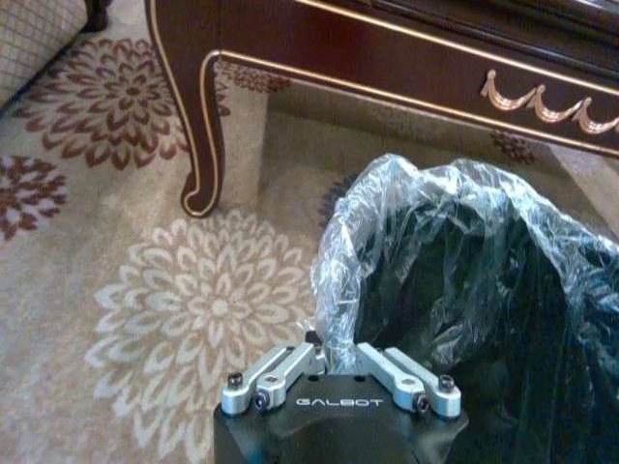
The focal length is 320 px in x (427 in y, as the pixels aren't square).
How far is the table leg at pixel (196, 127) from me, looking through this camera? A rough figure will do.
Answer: about 25 inches
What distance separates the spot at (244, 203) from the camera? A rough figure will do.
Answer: about 32 inches
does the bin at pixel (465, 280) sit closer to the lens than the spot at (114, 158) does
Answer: yes
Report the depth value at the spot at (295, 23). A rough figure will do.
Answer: about 21 inches
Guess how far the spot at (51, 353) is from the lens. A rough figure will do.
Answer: about 21 inches
